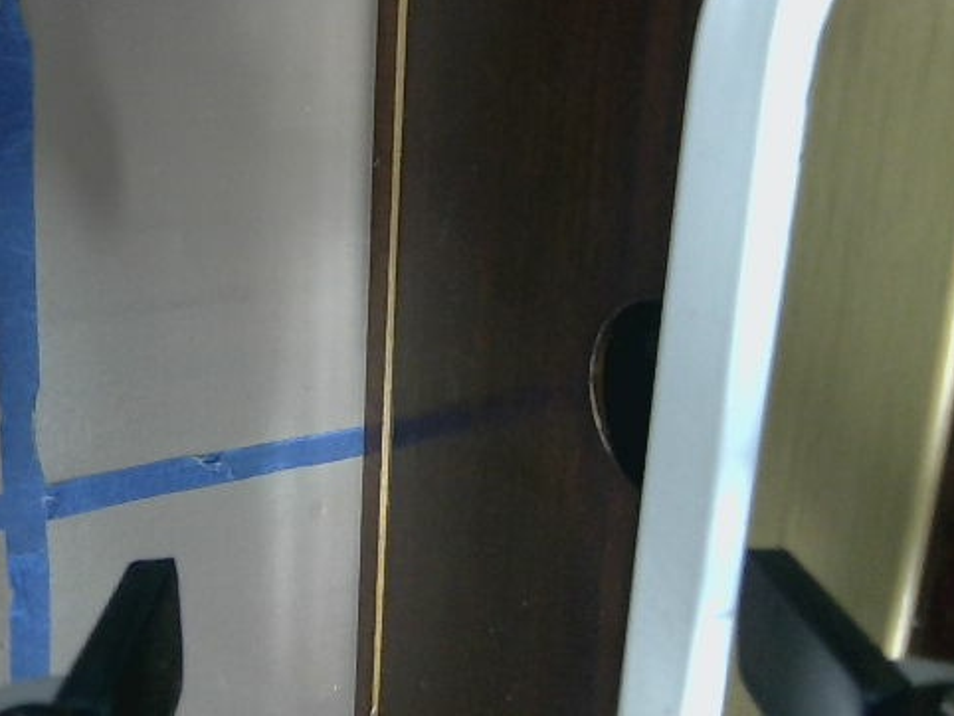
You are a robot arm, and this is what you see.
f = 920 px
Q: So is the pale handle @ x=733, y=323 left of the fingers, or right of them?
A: Right.
